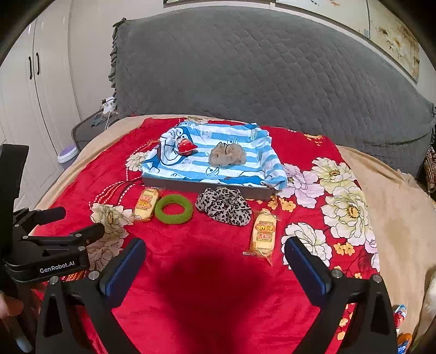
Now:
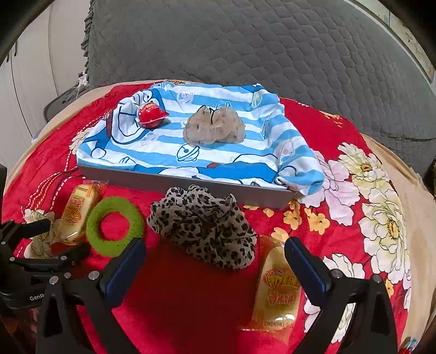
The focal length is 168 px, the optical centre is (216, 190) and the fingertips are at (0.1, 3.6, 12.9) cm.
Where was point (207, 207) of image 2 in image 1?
[227, 194]
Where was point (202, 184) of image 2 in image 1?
[223, 185]
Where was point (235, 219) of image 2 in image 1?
[240, 199]
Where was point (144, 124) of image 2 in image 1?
[181, 153]
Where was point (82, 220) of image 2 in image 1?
[152, 207]
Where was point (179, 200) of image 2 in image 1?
[212, 193]
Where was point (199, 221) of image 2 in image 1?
[223, 202]
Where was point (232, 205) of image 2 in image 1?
[238, 193]
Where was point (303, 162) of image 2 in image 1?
[275, 173]
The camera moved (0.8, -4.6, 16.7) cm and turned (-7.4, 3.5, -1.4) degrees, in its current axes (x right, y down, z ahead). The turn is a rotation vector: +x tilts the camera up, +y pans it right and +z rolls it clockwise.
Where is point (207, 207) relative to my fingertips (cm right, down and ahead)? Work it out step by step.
In image 1: (227, 194)
Lens distortion: small
Corrected for the turn = (227, 194) rotated by (7.4, -3.5, 1.4) degrees = (217, 172)
Shift in y = 172 - 207 = -35 px
Pixels from centre = 172 - 190 = -18 px
Depth = (focal length × move down - pixels from centre × move ahead) / shift = (168 × (-4.6) - (-18) × 16.7) / (-35) = (-772.8 - (-300.6)) / (-35) = -472.2 / (-35) = 13.5 cm
Right of the camera = (x - centre x) × depth / focal length = (207 - 216) × 13.5 / 168 = -0.7 cm
Down from the camera = (y - centre y) × depth / focal length = (207 - 190) × 13.5 / 168 = 1.4 cm
From the fingertips = (right, down, depth) - fingertips = (-0.7, 1.4, 13.5) - (0.1, 3.6, 12.9) = (-0.8, -2.2, 0.6) cm
Would closing now pinch that exact spot? no
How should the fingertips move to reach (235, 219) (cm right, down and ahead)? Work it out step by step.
In image 1: (240, 199)
Lens distortion: small
Corrected for the turn = (240, 199) rotated by (7.4, -3.5, 1.4) degrees = (230, 178)
Shift in y = 178 - 219 = -41 px
Pixels from centre = 178 - 190 = -12 px
Depth = (focal length × move down - pixels from centre × move ahead) / shift = (168 × (-4.6) - (-12) × 16.7) / (-41) = (-772.8 - (-200.4)) / (-41) = -572.4 / (-41) = 14.0 cm
Right of the camera = (x - centre x) × depth / focal length = (235 - 216) × 14.0 / 168 = 1.6 cm
Down from the camera = (y - centre y) × depth / focal length = (219 - 190) × 14.0 / 168 = 2.4 cm
From the fingertips = (right, down, depth) - fingertips = (1.6, 2.4, 14.0) - (0.1, 3.6, 12.9) = (1.5, -1.2, 1.1) cm
Would closing now pinch that exact spot? maybe
